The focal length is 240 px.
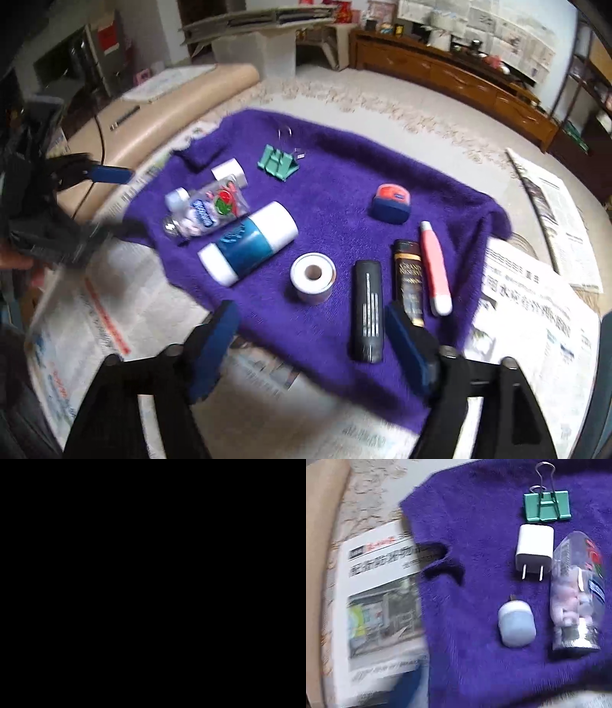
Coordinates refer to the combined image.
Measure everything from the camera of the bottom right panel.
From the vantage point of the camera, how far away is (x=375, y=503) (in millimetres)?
287

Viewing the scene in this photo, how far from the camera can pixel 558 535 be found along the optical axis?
0.195 meters

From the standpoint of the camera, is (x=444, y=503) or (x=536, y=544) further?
(x=444, y=503)

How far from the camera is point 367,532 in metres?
0.260

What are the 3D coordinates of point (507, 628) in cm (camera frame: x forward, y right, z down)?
(14.6, 2.9, 2.8)

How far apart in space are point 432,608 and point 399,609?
0.189 ft

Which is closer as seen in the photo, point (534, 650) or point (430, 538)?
point (534, 650)

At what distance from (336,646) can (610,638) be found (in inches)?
8.90

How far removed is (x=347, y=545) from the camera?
0.259 metres

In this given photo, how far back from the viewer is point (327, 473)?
11.89 inches

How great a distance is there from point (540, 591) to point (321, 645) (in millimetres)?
205

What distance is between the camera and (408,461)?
0.325 meters

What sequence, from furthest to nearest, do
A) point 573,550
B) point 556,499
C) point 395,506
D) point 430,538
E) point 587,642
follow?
point 395,506, point 556,499, point 430,538, point 573,550, point 587,642

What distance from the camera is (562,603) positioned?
13.7 cm

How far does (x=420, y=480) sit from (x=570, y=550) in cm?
21.7

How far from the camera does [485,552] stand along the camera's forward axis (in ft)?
0.662

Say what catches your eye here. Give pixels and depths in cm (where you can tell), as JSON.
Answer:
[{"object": "purple towel", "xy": [507, 683], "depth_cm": 11.9}, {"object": "green binder clip", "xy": [546, 505], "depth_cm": 19.9}, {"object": "clear bottle", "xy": [574, 596]}, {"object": "white plug", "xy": [533, 551], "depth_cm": 16.3}]

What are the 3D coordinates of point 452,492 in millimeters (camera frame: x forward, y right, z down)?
(221, -9, -86)
